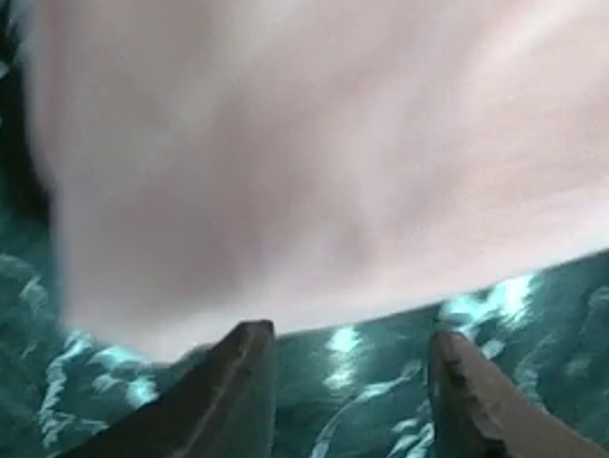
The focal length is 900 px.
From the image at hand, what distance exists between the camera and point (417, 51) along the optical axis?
0.442 feet

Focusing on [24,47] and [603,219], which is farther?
[603,219]

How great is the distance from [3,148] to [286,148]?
0.151 ft

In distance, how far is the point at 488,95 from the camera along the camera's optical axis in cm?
14.3

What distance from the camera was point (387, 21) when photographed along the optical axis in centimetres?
13.1

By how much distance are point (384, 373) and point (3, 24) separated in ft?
0.46

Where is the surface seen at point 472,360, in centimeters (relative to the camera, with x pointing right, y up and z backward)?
(2.4, -1.8, -12.5)

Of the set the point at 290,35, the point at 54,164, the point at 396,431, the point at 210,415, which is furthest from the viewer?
the point at 396,431

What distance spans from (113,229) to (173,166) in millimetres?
17

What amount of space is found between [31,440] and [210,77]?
99mm

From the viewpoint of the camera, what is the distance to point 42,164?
153 mm

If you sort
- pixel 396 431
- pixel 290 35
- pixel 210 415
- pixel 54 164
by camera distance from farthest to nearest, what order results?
pixel 396 431, pixel 54 164, pixel 290 35, pixel 210 415

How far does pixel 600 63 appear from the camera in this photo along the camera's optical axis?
0.485ft

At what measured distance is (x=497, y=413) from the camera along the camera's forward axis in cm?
10.6

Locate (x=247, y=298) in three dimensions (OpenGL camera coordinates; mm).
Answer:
(-10, -12, -160)

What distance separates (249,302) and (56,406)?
0.06 meters

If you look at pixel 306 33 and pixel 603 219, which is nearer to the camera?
pixel 306 33

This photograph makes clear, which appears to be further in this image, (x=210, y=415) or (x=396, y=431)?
(x=396, y=431)

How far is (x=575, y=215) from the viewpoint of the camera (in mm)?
164

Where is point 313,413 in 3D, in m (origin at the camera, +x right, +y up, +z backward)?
(0.003, -0.048, -0.234)

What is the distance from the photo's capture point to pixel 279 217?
0.489 feet

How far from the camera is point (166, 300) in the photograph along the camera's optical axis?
0.531 ft
